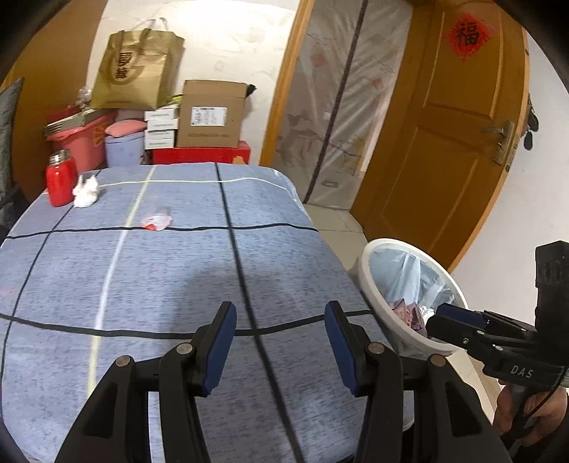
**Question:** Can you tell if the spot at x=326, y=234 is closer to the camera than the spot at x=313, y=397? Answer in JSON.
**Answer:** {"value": false}

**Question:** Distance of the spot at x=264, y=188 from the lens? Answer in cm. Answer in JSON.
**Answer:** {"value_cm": 42.9}

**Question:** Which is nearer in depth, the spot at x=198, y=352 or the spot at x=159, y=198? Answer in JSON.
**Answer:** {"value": "spot at x=198, y=352"}

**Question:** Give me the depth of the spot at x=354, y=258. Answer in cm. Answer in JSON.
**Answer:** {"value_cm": 123.2}

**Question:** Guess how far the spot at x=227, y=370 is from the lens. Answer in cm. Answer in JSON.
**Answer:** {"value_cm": 15.5}

